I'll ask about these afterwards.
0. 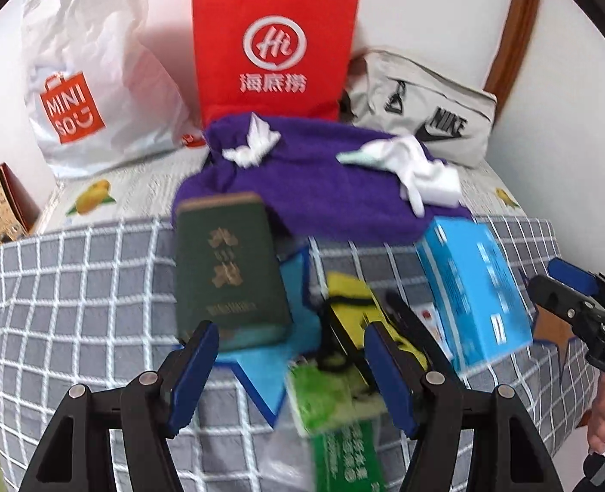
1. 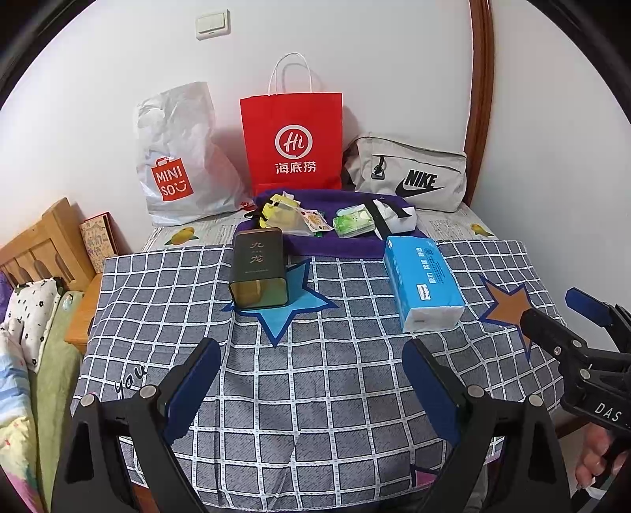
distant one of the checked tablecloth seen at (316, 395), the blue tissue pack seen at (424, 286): The blue tissue pack.
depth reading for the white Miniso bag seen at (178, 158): 40.2 centimetres.
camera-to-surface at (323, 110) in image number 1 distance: 44.9 centimetres.
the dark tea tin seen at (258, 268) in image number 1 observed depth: 32.8 centimetres.
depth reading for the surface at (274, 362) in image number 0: 20.4 centimetres.
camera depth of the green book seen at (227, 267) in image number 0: 18.1 centimetres.
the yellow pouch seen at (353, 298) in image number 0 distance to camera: 20.6 centimetres.
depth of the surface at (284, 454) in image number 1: 20.3 centimetres.
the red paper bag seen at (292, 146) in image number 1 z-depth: 50.4 centimetres.
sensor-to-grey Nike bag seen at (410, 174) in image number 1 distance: 53.2 centimetres.
